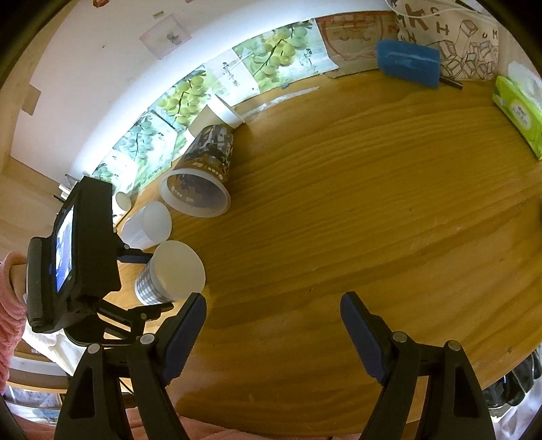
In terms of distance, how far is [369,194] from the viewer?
19.2 cm

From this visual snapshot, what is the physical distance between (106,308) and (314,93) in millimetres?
387

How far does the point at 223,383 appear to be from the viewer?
19.4 centimetres

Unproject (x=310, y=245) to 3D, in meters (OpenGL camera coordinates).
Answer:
(0.036, -0.007, -0.203)

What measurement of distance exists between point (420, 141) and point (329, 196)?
137 mm

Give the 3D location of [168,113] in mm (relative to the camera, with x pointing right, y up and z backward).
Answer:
(-224, 265, -343)

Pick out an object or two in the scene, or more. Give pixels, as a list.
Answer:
- tissue box (518, 112)

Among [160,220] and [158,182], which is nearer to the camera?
[160,220]

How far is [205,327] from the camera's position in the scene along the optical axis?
224mm

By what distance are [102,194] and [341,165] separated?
9.13 inches

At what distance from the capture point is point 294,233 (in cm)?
21.3

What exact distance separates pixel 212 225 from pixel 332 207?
0.15 metres

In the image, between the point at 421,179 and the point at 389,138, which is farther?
the point at 389,138

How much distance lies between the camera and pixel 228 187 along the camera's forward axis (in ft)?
0.89

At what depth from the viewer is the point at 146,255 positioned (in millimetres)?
220

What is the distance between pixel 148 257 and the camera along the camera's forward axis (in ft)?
0.73

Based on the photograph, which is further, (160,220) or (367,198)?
(160,220)

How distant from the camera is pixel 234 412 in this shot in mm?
176
